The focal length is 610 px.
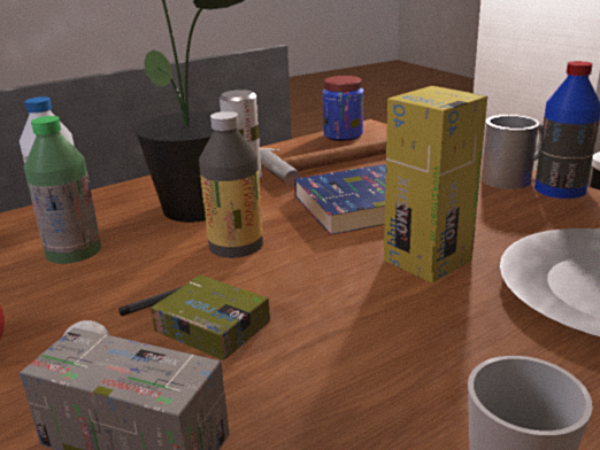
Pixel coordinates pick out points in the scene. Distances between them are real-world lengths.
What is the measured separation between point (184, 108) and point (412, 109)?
1.063 feet

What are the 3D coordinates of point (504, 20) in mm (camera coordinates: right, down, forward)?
(605, -609, 1825)

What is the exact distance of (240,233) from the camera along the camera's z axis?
70.8cm

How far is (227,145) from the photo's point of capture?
0.674m

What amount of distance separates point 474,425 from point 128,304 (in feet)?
1.264

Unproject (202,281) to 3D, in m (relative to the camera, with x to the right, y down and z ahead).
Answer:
(-0.098, 0.057, 0.618)

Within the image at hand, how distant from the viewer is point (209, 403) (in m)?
0.428

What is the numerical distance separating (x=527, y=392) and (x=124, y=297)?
1.388 feet

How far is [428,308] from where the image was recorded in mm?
612

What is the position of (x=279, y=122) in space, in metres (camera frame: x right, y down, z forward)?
(-0.048, -0.245, 1.460)

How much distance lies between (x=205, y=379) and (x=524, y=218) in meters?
0.522

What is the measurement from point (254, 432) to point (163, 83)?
47.2cm

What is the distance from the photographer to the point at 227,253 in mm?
718

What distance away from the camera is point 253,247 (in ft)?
2.378

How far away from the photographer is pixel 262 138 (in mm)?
1447

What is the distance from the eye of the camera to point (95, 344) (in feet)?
1.503

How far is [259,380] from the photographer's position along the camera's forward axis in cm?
52.3
